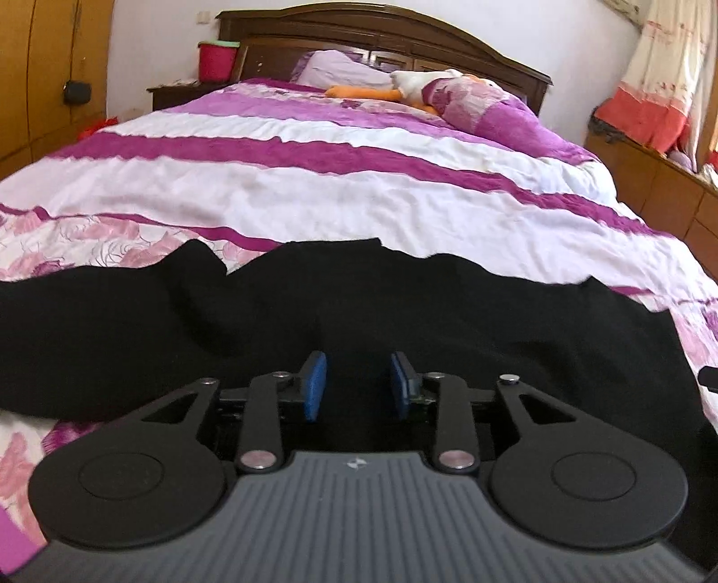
distance from camera to the spot at pixel (117, 191)	31 cm
which farther the spot at pixel (119, 145) vs the spot at pixel (387, 78)	the spot at pixel (387, 78)
spatial distance the spot at pixel (525, 231) to the spot at pixel (288, 47)	183 cm
closer to viewer the spot at pixel (293, 413) vs the spot at pixel (525, 231)	the spot at pixel (293, 413)
viewer distance to the spot at pixel (112, 74)	155 cm
